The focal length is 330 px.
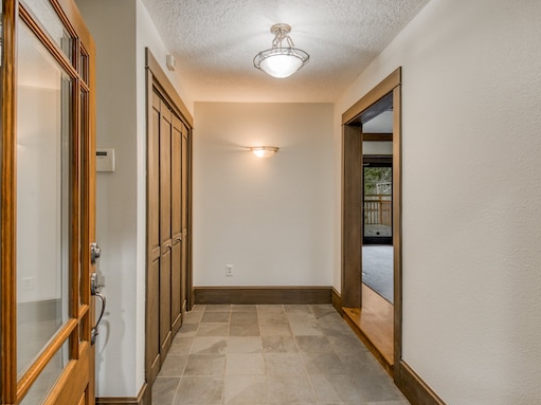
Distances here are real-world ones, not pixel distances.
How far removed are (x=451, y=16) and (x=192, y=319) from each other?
3466mm

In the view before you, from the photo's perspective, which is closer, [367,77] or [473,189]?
[473,189]

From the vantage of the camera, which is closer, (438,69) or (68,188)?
(68,188)

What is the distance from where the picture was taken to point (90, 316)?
1.26 meters

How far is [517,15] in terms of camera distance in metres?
1.37

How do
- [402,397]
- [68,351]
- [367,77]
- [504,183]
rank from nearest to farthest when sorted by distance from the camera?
1. [68,351]
2. [504,183]
3. [402,397]
4. [367,77]

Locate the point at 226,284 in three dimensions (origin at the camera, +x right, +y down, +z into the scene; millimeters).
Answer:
(-576, 1049, 4136)

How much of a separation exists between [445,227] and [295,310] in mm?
2473

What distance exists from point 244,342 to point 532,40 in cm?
290

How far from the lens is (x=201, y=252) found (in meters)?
4.10

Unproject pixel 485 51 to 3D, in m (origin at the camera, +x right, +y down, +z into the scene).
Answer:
(0.99, -0.70, 1.55)

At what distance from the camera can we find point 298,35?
2376 mm

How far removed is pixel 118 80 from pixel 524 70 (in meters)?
2.00

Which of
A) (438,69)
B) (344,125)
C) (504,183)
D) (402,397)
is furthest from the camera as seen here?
(344,125)

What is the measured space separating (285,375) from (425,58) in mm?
2412

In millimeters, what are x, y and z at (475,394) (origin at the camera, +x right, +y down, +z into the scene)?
(976, 920, 1618)

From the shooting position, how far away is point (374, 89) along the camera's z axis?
2859 millimetres

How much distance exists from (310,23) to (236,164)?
2.16 meters

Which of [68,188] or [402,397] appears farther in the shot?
[402,397]

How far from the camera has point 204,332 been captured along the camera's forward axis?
3.26 metres

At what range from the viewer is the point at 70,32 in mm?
1046

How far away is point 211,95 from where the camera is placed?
3.81 metres

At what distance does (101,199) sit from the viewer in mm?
1873
